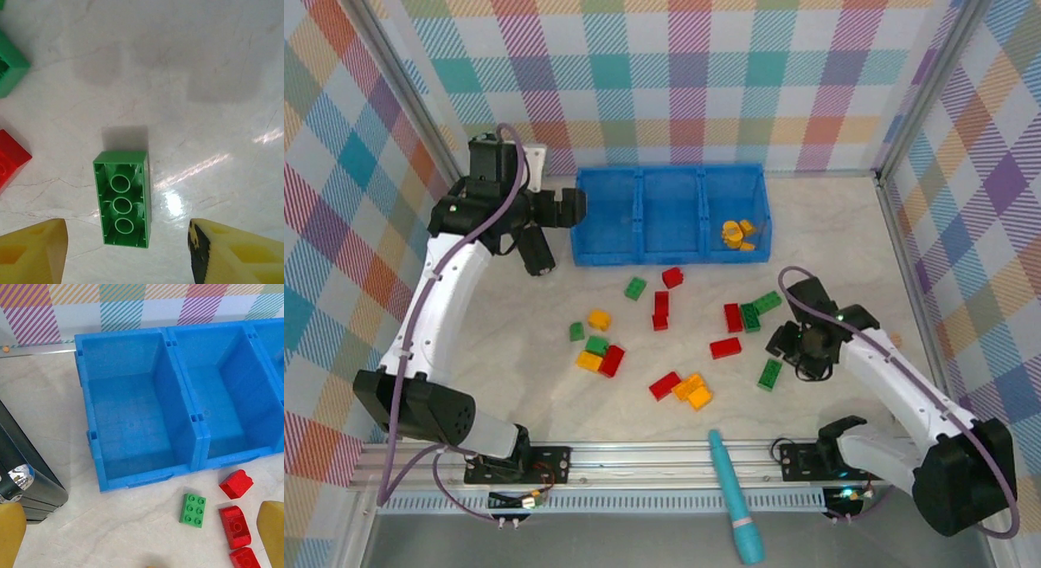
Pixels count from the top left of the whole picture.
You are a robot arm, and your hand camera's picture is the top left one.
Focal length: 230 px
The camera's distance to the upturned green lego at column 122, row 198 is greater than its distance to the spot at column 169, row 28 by twenty-six millimetres.
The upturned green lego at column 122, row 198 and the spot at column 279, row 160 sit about one hundred two millimetres from each other.
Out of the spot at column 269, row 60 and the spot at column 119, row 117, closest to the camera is the spot at column 269, row 60.
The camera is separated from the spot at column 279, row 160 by one hundred forty-eight millimetres.
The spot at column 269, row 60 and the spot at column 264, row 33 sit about fourteen millimetres from each other.
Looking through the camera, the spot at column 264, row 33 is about one hundred twenty-eight millimetres away.
